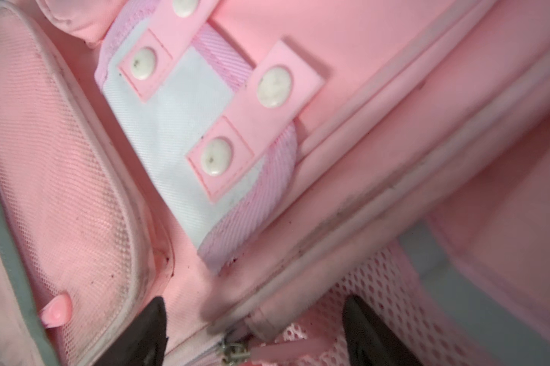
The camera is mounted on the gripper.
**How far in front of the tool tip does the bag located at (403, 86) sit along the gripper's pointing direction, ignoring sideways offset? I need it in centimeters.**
0.9

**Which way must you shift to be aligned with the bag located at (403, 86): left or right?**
right

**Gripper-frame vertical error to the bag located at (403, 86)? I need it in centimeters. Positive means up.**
+7.4

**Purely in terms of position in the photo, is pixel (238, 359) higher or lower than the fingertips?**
lower

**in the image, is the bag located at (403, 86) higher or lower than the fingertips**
higher

